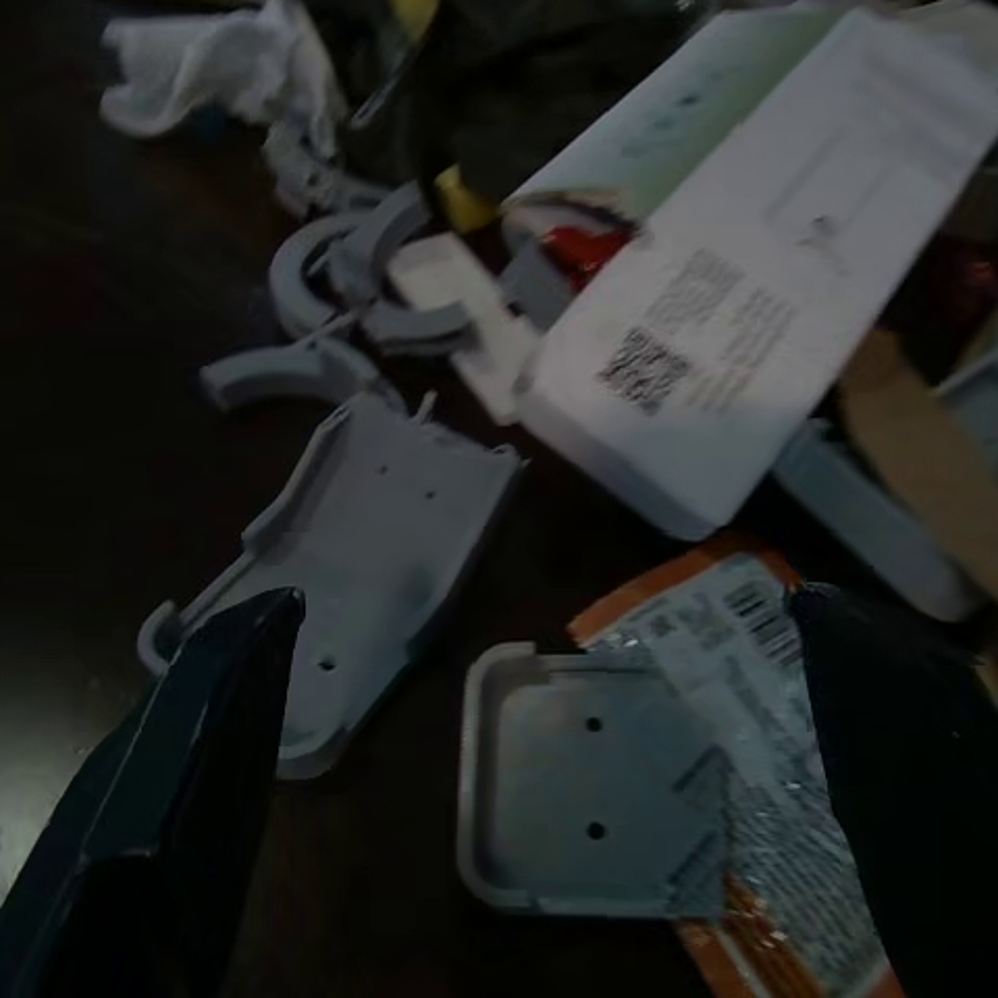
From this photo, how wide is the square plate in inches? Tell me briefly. 1.9 inches wide.
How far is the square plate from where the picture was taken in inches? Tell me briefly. Maybe 5.9 inches.
